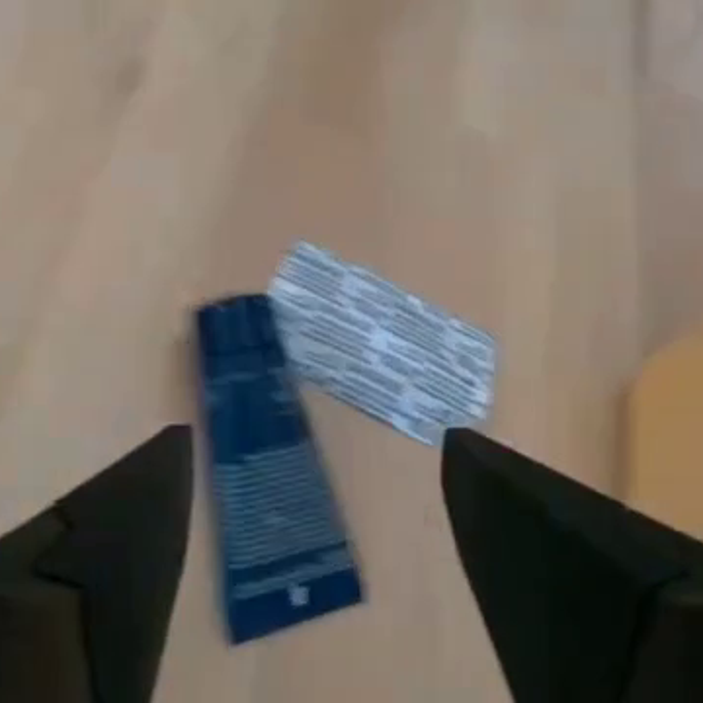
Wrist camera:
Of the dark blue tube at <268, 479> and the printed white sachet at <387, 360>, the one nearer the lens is the dark blue tube.
